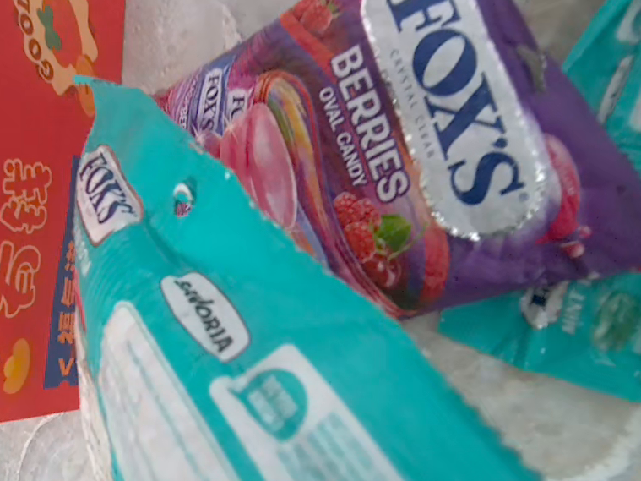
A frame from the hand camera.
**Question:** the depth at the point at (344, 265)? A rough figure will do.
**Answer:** 22 cm

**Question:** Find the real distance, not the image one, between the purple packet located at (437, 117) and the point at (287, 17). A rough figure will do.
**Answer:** 7 cm

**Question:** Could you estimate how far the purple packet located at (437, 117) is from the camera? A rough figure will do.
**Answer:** 21 cm

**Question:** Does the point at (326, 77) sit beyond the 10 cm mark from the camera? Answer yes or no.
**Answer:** Yes

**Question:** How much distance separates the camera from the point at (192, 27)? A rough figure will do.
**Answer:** 27 cm

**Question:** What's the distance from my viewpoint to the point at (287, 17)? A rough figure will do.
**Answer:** 23 cm

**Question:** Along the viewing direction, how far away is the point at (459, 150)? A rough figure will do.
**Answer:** 20 cm

